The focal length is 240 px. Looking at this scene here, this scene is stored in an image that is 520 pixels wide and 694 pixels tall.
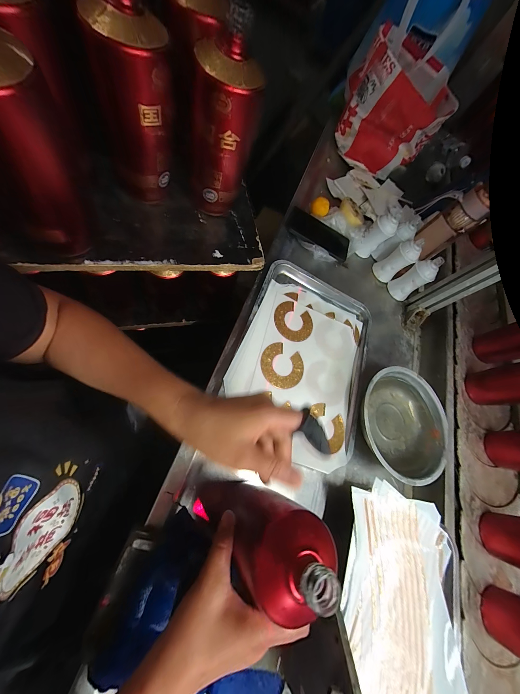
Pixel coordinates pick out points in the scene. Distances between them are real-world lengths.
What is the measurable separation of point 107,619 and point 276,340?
1.334ft

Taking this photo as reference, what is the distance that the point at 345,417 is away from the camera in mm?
448

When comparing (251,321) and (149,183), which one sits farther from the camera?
(251,321)

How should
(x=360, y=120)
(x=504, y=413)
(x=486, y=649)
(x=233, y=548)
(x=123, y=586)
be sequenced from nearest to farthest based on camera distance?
(x=233, y=548), (x=123, y=586), (x=486, y=649), (x=504, y=413), (x=360, y=120)

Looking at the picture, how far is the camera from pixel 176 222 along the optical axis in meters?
0.377

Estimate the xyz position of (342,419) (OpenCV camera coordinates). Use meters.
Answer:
(0.152, 0.133, 0.445)

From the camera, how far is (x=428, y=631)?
0.341m

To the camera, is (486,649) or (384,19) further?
(384,19)

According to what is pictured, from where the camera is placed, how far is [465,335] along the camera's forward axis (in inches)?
25.07

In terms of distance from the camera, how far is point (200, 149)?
0.313 m

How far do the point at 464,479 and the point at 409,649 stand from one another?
28.5cm

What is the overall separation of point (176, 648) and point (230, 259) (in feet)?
1.391

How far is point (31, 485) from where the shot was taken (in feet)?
0.631

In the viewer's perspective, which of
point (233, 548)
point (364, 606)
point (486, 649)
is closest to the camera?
point (233, 548)

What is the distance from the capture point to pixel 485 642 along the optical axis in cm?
39.2

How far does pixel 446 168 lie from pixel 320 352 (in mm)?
978

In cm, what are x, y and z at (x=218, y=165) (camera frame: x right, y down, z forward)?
(-5.5, -24.0, 32.0)

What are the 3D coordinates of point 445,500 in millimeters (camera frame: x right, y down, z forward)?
(339, 281, 444)

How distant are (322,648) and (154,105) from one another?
620 millimetres

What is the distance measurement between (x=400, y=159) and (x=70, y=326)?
95.9 centimetres

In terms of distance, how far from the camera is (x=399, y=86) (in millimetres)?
606

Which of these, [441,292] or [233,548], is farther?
[441,292]

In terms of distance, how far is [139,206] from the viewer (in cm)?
36.0
